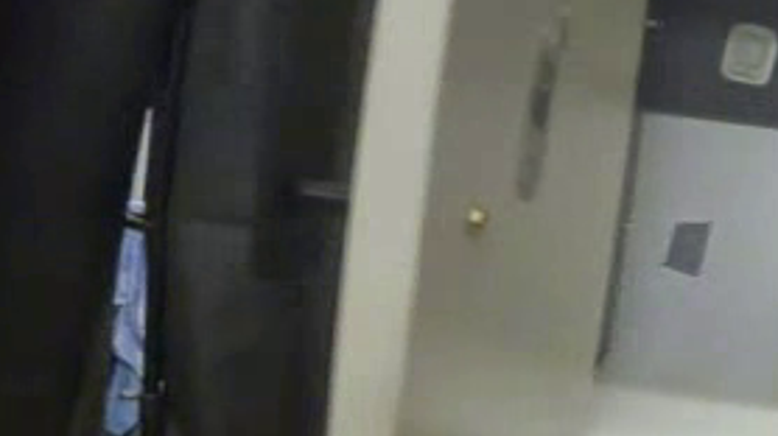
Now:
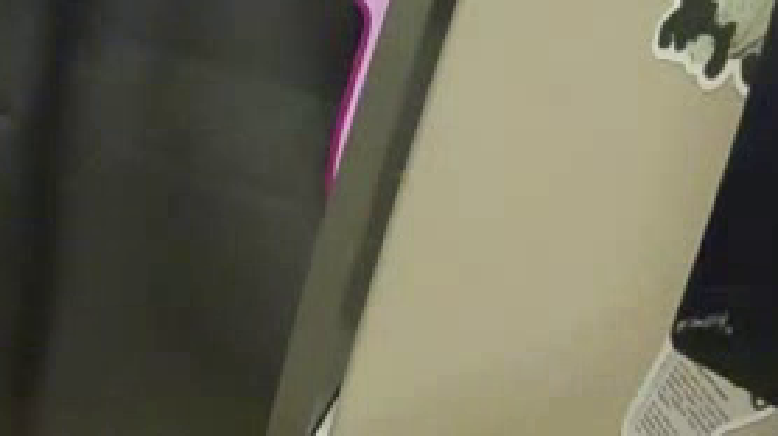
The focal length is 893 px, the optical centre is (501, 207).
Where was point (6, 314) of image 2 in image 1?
[276, 396]
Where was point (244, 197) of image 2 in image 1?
hidden
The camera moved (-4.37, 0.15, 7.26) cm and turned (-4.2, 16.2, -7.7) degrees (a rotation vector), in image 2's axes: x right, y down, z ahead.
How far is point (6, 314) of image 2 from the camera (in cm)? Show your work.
In image 1: (276, 396)
Lens distortion: too large to triangulate
Depth by eye ≈ 61.0 cm
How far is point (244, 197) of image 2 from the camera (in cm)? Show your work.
In image 1: hidden, so can't triangulate
Depth by eye ≈ 62.6 cm
